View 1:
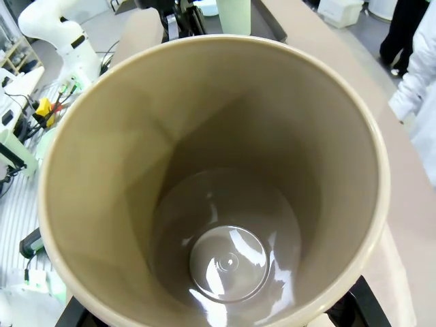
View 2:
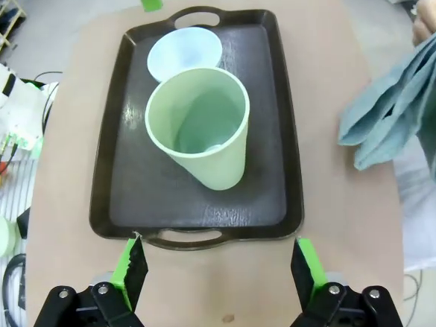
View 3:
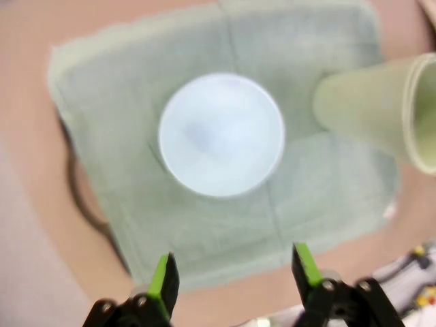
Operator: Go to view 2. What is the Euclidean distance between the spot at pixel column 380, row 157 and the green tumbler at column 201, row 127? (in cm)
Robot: 21.8 cm
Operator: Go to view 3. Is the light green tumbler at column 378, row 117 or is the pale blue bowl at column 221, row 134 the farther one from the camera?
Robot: the pale blue bowl
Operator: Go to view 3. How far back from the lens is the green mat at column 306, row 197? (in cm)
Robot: 29.4 cm
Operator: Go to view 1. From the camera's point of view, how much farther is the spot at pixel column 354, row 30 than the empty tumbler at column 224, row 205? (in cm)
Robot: 187.6 cm
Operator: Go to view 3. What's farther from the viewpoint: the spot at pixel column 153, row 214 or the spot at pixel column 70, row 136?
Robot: the spot at pixel column 153, row 214
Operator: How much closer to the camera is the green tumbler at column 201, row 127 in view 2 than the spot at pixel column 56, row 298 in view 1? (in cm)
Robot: 9.2 cm
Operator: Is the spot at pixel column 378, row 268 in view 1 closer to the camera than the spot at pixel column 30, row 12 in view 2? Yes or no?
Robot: yes
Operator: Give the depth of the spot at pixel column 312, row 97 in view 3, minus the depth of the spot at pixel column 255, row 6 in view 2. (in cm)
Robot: -20.2 cm
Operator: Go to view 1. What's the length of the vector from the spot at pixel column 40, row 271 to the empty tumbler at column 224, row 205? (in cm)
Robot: 57.6 cm
